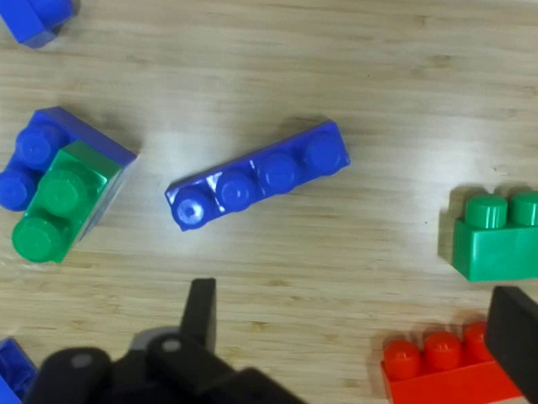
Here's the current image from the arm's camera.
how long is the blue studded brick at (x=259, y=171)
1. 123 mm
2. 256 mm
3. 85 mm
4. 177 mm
1
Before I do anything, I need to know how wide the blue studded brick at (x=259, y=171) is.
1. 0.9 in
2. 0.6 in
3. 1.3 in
3
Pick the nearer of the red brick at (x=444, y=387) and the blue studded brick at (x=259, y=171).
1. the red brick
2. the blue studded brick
2
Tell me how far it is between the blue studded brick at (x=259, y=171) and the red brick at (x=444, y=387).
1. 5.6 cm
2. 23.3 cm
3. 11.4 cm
2
